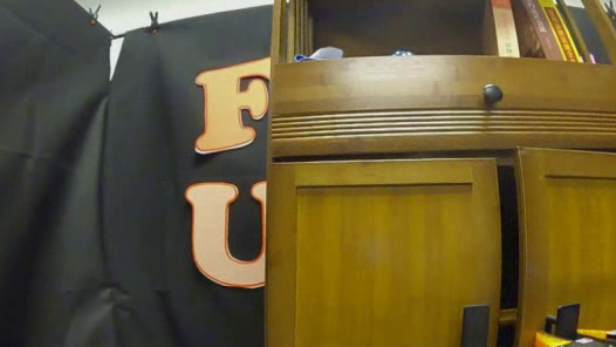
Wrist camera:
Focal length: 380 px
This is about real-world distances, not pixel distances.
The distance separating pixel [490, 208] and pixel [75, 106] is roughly 98 centimeters.
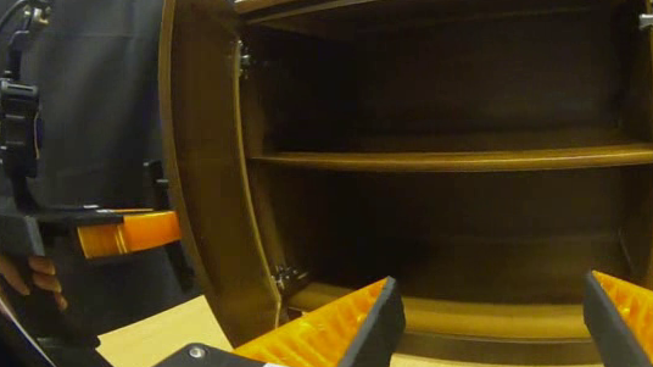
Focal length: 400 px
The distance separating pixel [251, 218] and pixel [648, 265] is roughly 56 centimeters.
